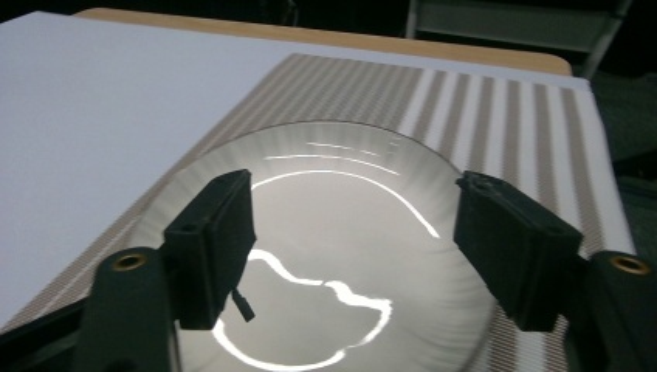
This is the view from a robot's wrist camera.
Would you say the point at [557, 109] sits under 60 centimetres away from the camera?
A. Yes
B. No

A

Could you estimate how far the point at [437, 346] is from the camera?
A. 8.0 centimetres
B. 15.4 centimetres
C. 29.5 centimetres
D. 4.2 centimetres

B

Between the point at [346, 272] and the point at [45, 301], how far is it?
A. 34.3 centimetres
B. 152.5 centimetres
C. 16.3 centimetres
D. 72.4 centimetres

C

